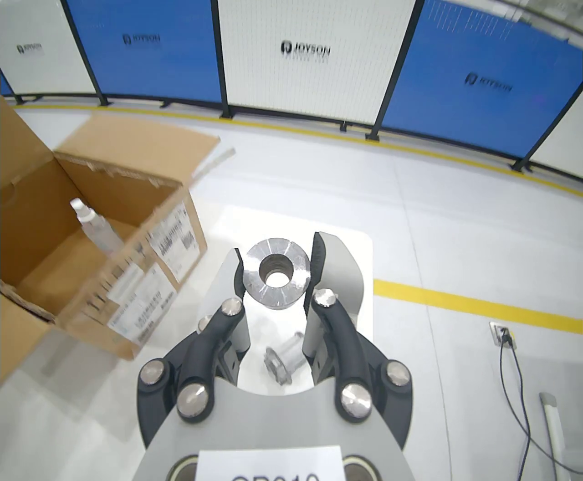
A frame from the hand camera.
I wonder if the spot at column 105, row 445 is further away from the camera than the bottle seen at column 94, row 228.
no

Which sits in front relative to the camera, the box seen at column 150, row 273 or the spot at column 483, row 125?
the box seen at column 150, row 273

Does the spot at column 451, row 197 appear closer to the camera than the spool seen at column 284, row 360 in this picture?
no

How far is the spot at column 465, row 105 from me, looking through this camera? A rough figure will do.
about 6 feet

Work out how far the spot at column 386, row 98 is from the camera's viewpoint. A rough figure will do.
about 6 feet

distance the spot at column 483, row 125 and the spool seen at column 284, row 360
A rough figure will do.
about 9 feet

Straight-line distance, the bottle seen at column 94, row 228 to the spot at column 451, row 197? A rough figure will do.
about 7 feet

Give me the depth of the spot at column 439, row 61. A rough figure will do.
about 5 feet

